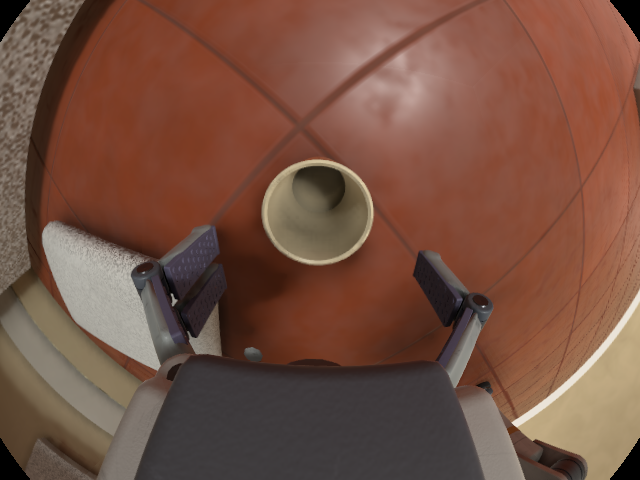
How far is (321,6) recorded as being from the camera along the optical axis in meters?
0.119

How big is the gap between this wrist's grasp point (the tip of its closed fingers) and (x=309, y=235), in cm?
2.9

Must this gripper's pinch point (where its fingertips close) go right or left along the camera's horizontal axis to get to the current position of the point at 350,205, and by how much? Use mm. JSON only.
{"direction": "right", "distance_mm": 23}

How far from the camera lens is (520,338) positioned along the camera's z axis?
313 millimetres

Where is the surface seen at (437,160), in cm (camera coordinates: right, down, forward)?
(10.7, -7.2, 17.9)

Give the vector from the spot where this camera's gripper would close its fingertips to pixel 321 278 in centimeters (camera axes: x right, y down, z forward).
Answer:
(0.3, 2.7, 10.1)

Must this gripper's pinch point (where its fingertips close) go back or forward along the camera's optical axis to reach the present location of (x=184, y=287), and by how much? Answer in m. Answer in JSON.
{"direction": "back", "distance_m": 0.042}

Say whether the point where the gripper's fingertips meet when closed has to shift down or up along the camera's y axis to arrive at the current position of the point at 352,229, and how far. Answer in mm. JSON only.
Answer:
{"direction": "up", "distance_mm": 19}

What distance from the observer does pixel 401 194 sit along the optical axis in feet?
0.636

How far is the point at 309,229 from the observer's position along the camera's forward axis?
0.164m

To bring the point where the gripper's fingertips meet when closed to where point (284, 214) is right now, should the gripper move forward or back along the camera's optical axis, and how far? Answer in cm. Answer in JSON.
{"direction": "forward", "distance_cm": 2.0}

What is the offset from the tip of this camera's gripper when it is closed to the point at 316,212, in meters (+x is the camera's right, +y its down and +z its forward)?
(-0.002, -0.036, 0.061)

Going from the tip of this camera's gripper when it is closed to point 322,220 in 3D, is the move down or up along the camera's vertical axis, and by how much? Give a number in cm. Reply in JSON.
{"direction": "up", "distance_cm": 2.8}

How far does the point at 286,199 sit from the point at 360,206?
0.189 ft

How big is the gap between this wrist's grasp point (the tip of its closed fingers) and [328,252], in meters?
0.009

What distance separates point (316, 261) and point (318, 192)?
0.075 meters

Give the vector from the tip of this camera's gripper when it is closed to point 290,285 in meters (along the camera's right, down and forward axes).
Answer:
(-0.031, 0.036, 0.106)

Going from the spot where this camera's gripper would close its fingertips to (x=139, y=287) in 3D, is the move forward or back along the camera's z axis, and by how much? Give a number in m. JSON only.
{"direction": "back", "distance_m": 0.062}

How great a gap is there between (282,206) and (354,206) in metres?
0.049

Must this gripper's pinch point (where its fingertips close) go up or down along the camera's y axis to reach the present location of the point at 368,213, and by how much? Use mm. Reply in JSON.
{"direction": "up", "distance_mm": 27}
